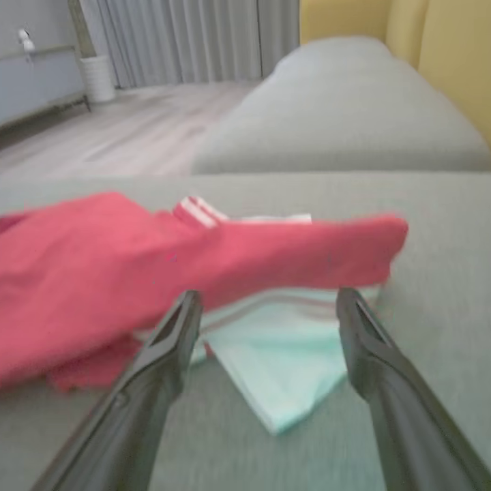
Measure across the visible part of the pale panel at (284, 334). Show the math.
True size ≈ 6.9 cm
Opposite edges: (237, 388), (323, 290)
Size in pixels = sqrt((323 - 237)^2 + (388 - 290)^2) = 130 px
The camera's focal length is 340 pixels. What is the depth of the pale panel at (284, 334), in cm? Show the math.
Distance from the camera = focal length * true size / size in pixels = 340 * 6.9 / 130 = 18.0 cm
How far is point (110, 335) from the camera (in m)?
0.16
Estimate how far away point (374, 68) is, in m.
1.06
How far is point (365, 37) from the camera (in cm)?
228.3
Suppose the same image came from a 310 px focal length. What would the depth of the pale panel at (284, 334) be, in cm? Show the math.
Distance from the camera = focal length * true size / size in pixels = 310 * 6.9 / 130 = 16.5 cm
